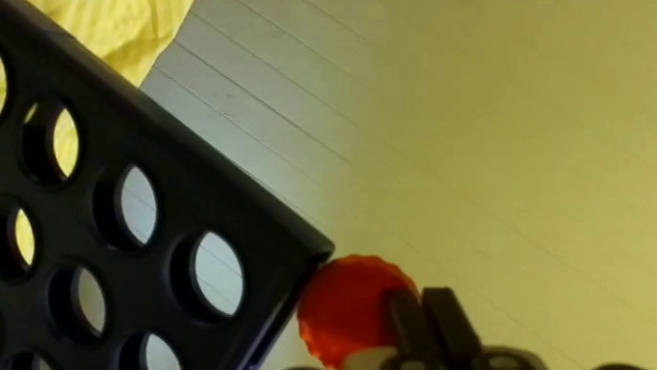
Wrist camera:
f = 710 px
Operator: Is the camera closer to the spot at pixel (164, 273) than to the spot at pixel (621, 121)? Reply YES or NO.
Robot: YES
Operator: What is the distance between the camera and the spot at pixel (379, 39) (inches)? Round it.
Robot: Estimated at 59 in.
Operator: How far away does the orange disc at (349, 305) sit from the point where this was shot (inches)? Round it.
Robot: 7 in.
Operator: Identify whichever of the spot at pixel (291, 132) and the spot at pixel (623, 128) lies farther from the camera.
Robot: The spot at pixel (291, 132) is more distant.
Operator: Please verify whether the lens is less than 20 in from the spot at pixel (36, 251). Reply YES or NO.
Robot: YES
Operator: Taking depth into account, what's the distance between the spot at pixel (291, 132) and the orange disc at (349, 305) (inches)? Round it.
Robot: Approximately 57 in.
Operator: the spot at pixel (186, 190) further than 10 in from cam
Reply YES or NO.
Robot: NO
